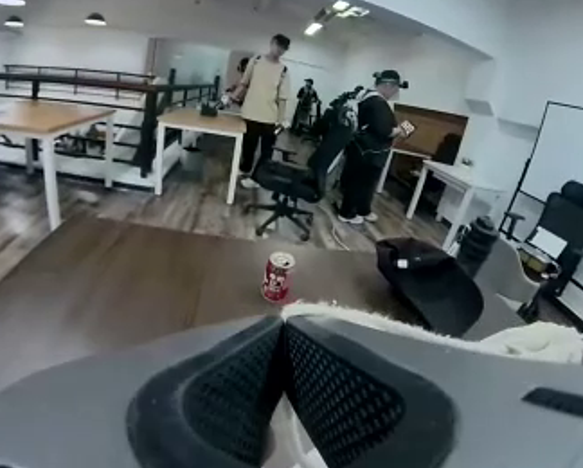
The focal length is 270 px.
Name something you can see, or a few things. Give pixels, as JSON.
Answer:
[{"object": "bag", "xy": [564, 341]}]

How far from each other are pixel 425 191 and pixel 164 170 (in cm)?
347.1

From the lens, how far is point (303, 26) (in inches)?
158.41

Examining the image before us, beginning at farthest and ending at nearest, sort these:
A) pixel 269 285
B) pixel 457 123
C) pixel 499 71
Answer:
pixel 457 123 > pixel 499 71 > pixel 269 285

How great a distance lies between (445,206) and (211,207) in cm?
287.7

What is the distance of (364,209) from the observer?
281.8 cm

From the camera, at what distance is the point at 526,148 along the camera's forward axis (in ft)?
7.16

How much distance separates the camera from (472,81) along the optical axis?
101.20 inches

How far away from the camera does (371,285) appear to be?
0.66 metres

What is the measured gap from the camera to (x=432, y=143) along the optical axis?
3630 mm

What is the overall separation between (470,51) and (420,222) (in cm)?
209.6

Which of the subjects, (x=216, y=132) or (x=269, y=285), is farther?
(x=216, y=132)

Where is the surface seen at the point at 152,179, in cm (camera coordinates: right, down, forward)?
(-134.8, -49.6, 238.8)

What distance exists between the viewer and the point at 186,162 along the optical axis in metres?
3.04

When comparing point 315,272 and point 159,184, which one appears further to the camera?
point 159,184

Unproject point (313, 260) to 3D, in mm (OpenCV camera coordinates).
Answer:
(58, 68, 704)

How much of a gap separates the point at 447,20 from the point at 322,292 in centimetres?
299.9

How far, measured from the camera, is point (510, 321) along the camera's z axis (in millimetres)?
613
